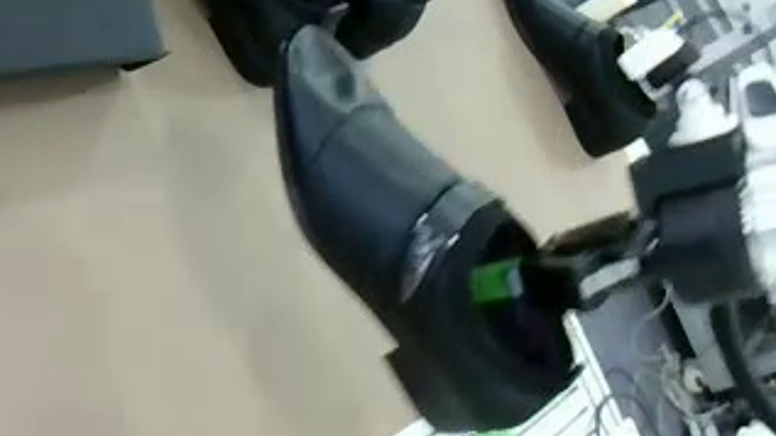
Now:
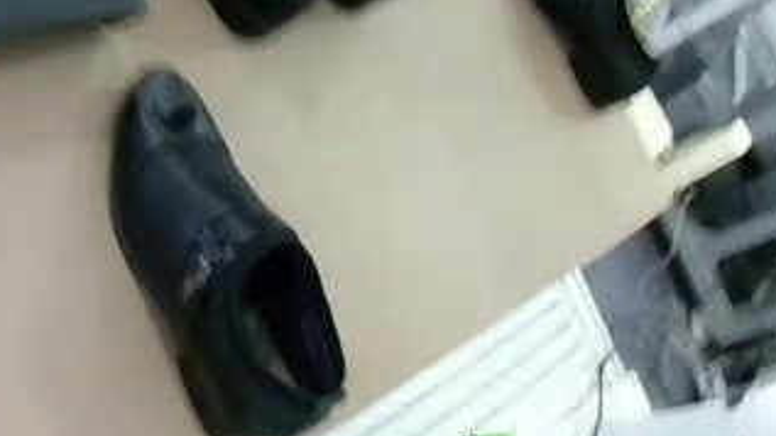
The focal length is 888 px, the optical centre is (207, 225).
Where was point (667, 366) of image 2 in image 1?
[661, 415]
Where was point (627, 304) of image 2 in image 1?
[622, 353]
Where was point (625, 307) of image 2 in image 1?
[620, 355]
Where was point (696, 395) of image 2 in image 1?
out of view
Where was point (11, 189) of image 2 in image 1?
[32, 228]
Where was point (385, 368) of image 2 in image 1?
[394, 407]
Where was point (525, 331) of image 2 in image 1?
hidden
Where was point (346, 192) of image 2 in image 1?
hidden
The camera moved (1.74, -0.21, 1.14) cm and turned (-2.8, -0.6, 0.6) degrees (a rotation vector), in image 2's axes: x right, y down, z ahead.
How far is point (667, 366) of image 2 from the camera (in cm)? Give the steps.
In image 1: (661, 415)
Lens distortion: too large to triangulate
Estimated depth: about 246.1 cm
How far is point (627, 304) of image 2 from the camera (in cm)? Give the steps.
In image 1: (622, 353)
Lens distortion: too large to triangulate
Estimated depth: about 245.6 cm
